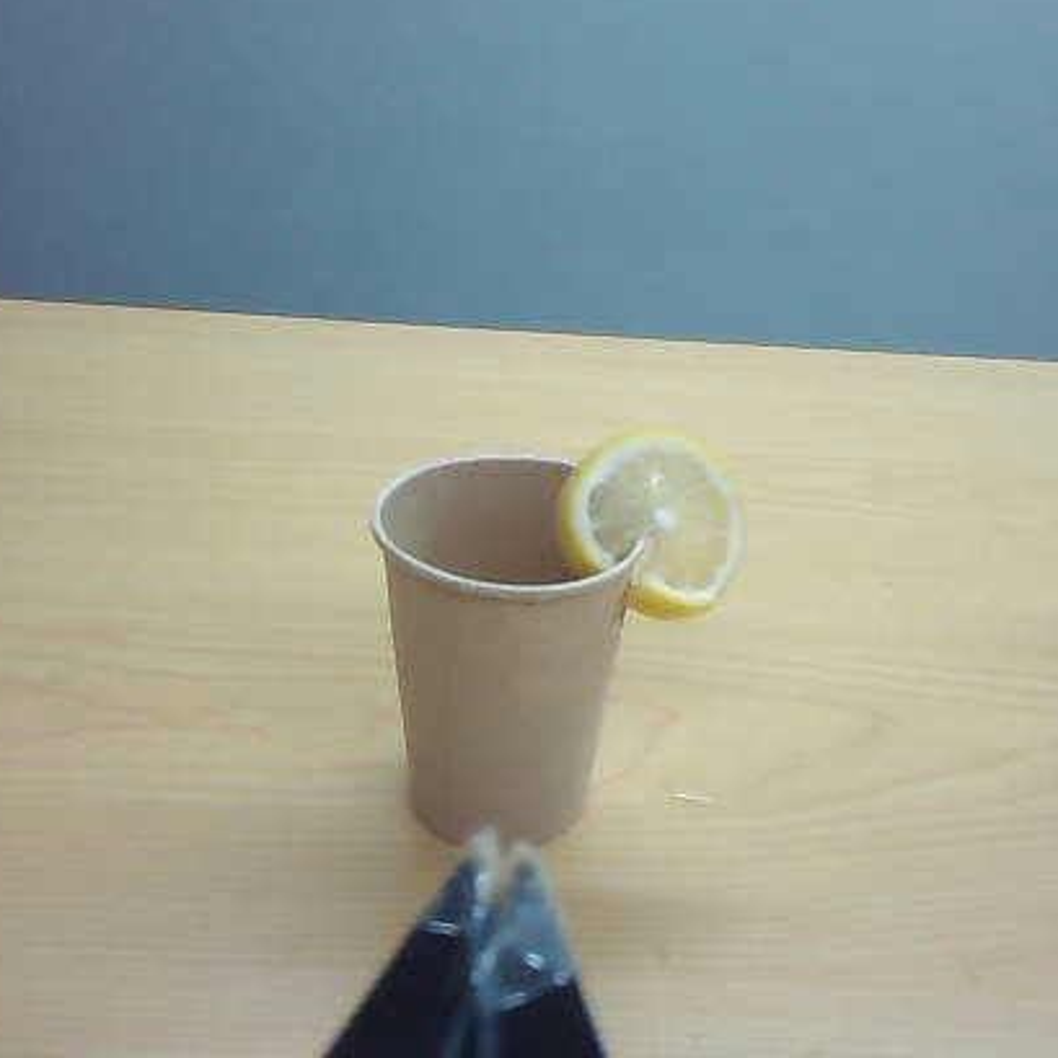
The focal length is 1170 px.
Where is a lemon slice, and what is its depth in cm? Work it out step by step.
Pixel: (650, 526)
Edge pixels: (577, 467), (732, 576)
Size in pixels = √((732 − 577)² + (576 − 467)²) = 189 px
Physical size ≈ 5.2 cm
Distance from the camera = focal length × physical size / size in pixels = 1170 × 5.2 / 189 = 32.2 cm
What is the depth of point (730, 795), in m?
0.361
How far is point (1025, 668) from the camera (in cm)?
43.3
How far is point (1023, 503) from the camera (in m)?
0.560
